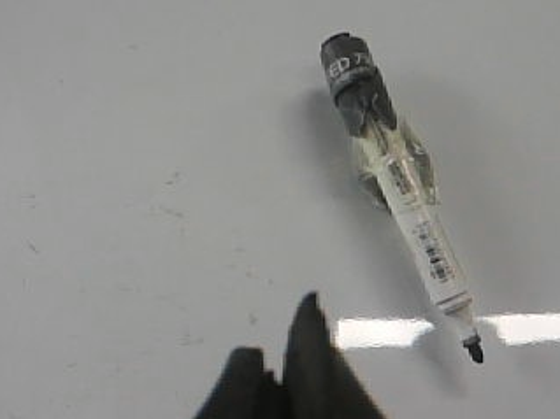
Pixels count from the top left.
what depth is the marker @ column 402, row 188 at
32.7 centimeters
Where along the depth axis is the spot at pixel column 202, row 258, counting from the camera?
34.6 centimeters
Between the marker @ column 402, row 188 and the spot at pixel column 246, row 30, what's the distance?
10.0 centimeters
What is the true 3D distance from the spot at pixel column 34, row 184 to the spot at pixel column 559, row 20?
22.9 centimeters
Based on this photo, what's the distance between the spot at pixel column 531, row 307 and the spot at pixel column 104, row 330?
16.8 centimeters
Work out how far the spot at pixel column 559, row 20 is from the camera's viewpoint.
36.3 centimeters
